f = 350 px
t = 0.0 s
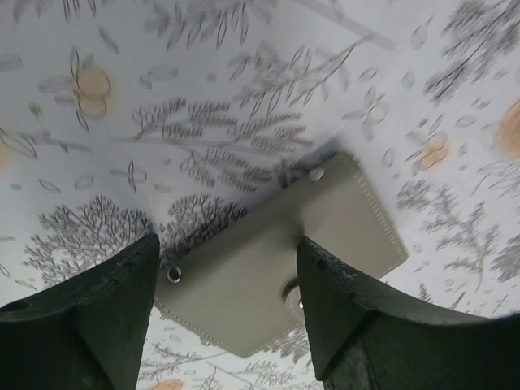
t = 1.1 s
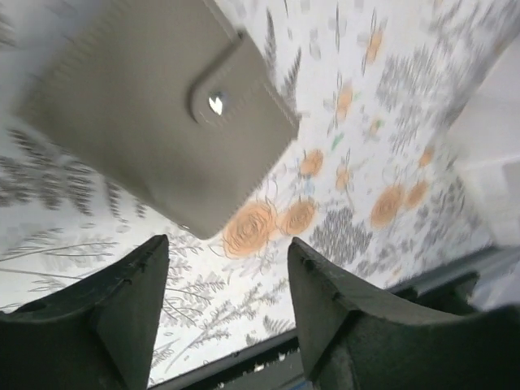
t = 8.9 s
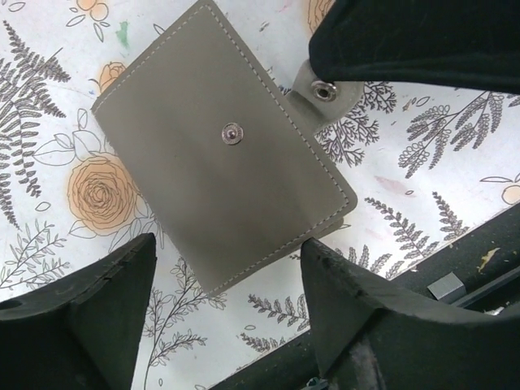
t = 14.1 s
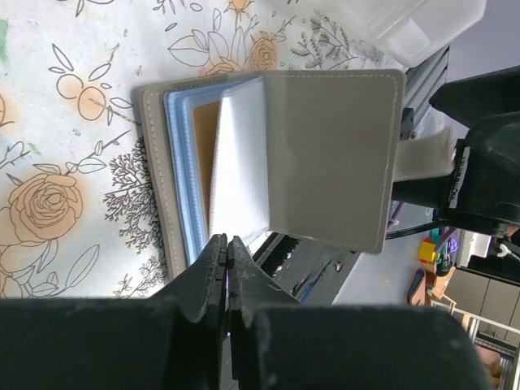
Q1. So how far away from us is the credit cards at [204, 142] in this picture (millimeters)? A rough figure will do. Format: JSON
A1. {"value_mm": 166}

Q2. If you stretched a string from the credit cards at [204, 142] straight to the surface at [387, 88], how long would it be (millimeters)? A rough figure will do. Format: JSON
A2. {"value_mm": 89}

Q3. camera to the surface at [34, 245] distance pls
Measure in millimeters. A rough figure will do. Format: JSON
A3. {"value_mm": 121}

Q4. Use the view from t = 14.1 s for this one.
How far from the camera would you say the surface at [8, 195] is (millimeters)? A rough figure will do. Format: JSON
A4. {"value_mm": 111}

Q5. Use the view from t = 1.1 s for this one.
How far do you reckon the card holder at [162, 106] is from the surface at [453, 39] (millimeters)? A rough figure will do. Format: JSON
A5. {"value_mm": 226}

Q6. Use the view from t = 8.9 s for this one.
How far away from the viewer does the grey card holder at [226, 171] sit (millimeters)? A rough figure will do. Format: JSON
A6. {"value_mm": 141}

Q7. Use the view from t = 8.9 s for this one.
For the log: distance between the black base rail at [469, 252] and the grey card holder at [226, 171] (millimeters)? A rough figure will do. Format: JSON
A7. {"value_mm": 115}

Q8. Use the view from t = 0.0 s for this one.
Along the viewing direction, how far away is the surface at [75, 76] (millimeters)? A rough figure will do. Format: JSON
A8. {"value_mm": 104}

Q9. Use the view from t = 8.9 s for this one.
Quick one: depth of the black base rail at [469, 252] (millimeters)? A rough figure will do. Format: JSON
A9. {"value_mm": 162}

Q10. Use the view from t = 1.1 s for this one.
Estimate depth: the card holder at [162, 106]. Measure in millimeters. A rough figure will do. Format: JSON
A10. {"value_mm": 134}

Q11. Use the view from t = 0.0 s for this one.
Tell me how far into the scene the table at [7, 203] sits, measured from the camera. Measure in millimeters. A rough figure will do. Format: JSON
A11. {"value_mm": 119}

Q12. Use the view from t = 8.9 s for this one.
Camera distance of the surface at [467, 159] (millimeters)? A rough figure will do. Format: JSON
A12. {"value_mm": 155}

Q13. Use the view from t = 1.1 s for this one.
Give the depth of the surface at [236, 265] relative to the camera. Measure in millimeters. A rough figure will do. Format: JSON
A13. {"value_mm": 225}

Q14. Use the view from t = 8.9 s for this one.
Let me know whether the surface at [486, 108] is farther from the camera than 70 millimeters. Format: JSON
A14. {"value": true}

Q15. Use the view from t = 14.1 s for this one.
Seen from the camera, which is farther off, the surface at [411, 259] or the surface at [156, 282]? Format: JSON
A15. {"value": "surface at [411, 259]"}

